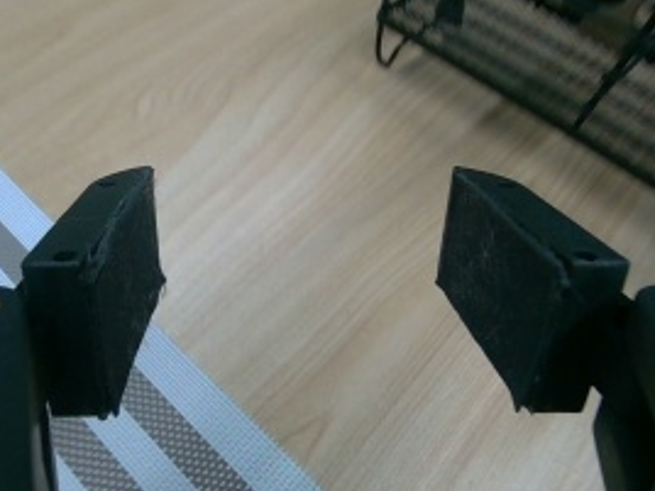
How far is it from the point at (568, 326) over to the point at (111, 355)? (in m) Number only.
0.066
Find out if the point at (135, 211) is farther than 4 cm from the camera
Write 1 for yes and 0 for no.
1
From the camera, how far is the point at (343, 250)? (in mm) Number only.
213
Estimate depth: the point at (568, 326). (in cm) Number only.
7.9
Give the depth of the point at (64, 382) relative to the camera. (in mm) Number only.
75
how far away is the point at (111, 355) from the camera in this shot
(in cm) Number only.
7.7
